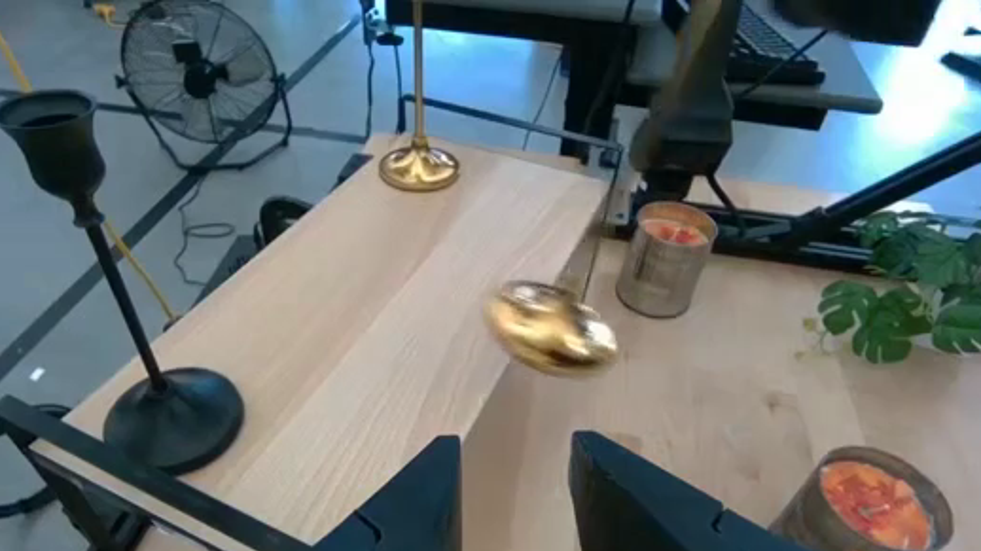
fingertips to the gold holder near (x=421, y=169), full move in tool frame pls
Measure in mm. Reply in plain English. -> 39 millimeters left, 21 millimeters up and 429 millimeters forward in the hand's frame.
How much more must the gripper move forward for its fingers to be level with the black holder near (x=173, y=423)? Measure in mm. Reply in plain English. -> That'd be 186 millimeters.
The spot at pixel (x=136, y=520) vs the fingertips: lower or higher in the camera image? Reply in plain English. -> The spot at pixel (x=136, y=520) is lower in the camera image.
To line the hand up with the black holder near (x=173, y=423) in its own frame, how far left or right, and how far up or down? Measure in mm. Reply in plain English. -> The sideways and vertical offset from the gripper's axis to the black holder near (x=173, y=423) is 155 millimeters left and 89 millimeters down.
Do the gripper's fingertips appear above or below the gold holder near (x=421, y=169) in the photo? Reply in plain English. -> The gripper's fingertips appear below the gold holder near (x=421, y=169) in the photo.
